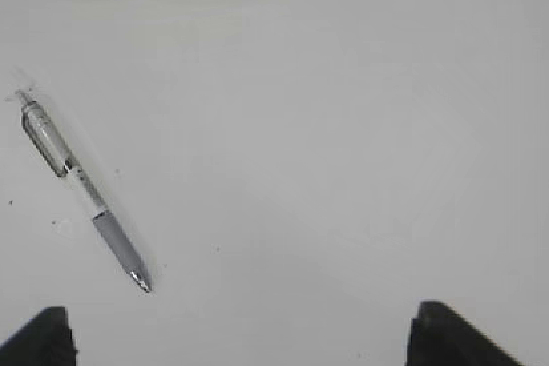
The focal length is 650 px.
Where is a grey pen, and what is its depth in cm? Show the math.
Pixel: (39, 128)
Opposite edges: (16, 92), (149, 292)
Span in pixels = √((149 − 16)² + (292 − 92)²) = 240 px
Real span ≈ 15.2 cm
Distance = focal length × real span / span in pixels = 650 × 15.2 / 240 = 41.2 cm
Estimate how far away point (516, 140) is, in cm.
41.2
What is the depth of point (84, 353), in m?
0.395
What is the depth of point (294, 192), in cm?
40.7
